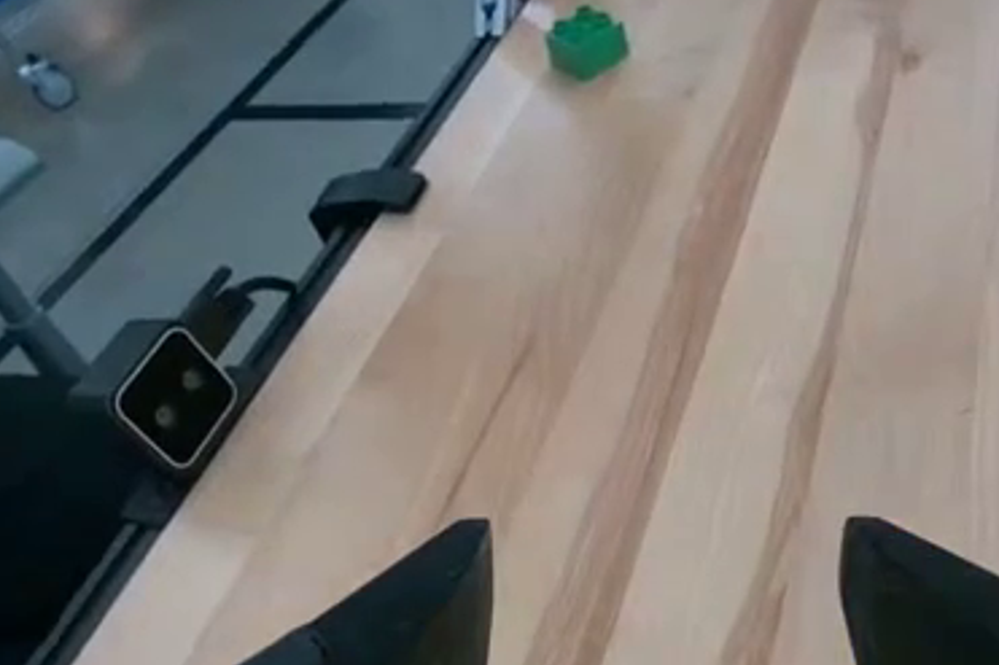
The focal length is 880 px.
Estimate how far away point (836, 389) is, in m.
0.30
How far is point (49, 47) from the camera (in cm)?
284.6
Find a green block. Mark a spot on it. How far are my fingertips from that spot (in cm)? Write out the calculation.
Where the fingertips would meet: at (660, 553), depth ≈ 10.9 cm
Green block: at (585, 39), depth ≈ 46.0 cm
Forward = object depth - fingertip depth = 46.0 - 10.9 = 35.1 cm
Right of the fingertips ≈ -0.6 cm
Down from the fingertips ≈ -21.2 cm
Straight-line distance = √(forward² + right² + down²) = √(35.1² + (-0.6)² + (-21.2)²) = 41.0 cm
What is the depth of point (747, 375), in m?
0.31
